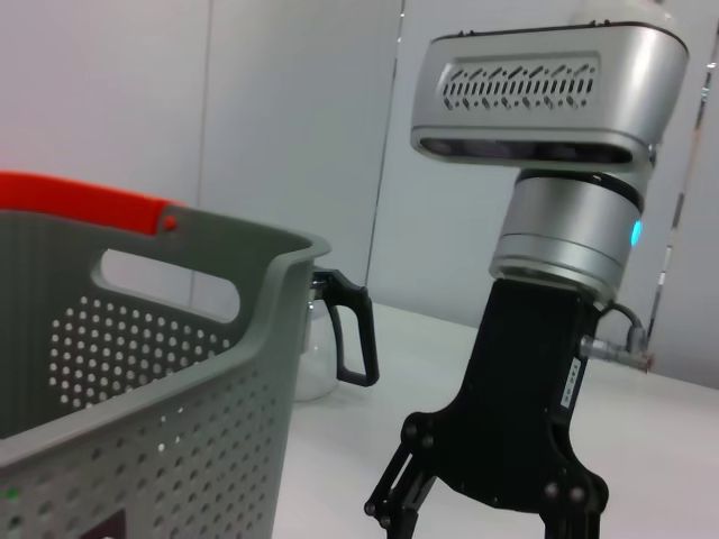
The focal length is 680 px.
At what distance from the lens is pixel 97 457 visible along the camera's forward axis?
0.220 m

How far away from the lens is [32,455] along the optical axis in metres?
0.190

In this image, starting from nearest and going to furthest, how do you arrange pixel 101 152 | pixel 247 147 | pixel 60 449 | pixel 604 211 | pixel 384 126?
pixel 60 449, pixel 604 211, pixel 101 152, pixel 247 147, pixel 384 126

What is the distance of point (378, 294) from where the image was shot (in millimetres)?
1025

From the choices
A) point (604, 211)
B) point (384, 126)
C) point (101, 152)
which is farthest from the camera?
point (384, 126)

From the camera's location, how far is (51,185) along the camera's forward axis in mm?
440

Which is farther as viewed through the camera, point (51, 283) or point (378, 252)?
point (378, 252)

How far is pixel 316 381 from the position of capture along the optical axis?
61.7 centimetres

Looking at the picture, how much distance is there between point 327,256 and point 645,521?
520 mm

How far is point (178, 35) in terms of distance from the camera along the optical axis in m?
0.580

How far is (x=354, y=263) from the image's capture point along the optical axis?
99.2 centimetres

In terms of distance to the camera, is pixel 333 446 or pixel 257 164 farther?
pixel 257 164

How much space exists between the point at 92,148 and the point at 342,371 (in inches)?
11.25

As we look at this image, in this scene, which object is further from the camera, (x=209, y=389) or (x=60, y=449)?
(x=209, y=389)

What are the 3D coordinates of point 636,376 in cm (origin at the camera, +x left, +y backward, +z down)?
(-34.1, -83.0, 12.3)

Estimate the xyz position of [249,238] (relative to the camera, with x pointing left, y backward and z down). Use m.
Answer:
(0.058, -0.386, -0.020)

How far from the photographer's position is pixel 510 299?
10.79 inches

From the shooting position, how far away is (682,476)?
58.3 centimetres

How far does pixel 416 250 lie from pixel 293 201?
0.818 ft

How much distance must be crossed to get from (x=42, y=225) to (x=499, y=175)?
2.075ft

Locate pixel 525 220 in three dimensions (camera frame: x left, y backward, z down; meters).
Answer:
(-0.069, -0.273, -0.021)

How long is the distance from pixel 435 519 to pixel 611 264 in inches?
10.41

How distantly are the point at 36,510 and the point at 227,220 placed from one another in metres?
0.216
